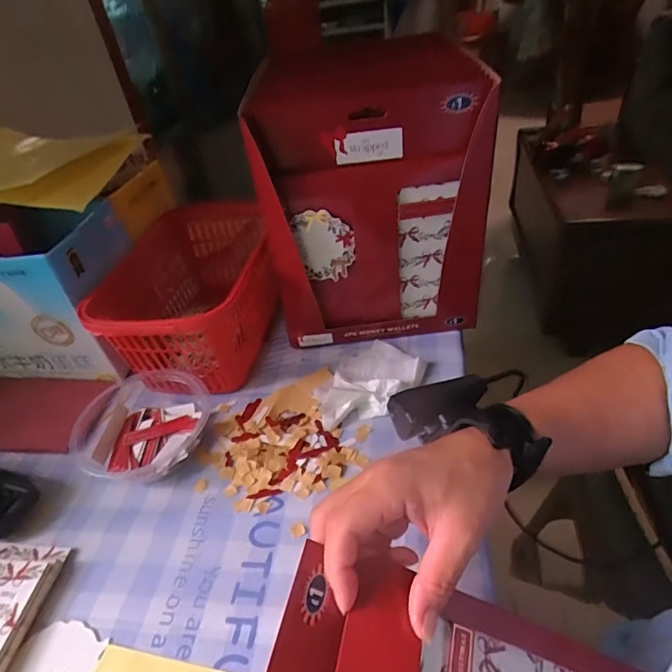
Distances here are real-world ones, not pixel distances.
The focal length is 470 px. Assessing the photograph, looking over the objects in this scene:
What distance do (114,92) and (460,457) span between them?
111.0cm

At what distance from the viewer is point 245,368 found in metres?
0.468

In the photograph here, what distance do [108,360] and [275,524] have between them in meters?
0.255

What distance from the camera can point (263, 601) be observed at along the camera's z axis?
318 mm

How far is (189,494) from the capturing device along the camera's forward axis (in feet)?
1.277

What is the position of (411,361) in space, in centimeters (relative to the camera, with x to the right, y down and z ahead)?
(7.5, 2.6, 46.6)

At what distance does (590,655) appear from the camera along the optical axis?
285 millimetres

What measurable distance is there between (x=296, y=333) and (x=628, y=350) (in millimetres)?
299

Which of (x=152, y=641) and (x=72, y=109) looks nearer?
(x=152, y=641)

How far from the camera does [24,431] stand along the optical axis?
45.6 cm

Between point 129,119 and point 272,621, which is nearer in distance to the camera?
point 272,621

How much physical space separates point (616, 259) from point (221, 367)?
1377 mm

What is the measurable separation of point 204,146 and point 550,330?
1.250 metres

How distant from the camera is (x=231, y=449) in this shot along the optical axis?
41.8cm

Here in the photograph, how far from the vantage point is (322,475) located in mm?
385

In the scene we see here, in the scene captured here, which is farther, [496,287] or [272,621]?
[496,287]

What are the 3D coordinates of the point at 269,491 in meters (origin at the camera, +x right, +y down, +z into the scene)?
(-0.054, 0.127, 0.380)

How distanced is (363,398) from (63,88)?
42.05 inches

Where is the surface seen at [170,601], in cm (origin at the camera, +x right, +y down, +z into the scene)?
(-11.6, 18.5, 32.7)

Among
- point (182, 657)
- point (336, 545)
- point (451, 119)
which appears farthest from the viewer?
point (451, 119)

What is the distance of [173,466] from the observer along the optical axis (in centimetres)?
39.0

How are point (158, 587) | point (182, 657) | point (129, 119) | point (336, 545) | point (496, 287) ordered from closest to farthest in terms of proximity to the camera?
1. point (336, 545)
2. point (182, 657)
3. point (158, 587)
4. point (129, 119)
5. point (496, 287)

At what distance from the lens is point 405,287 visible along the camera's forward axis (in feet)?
1.524
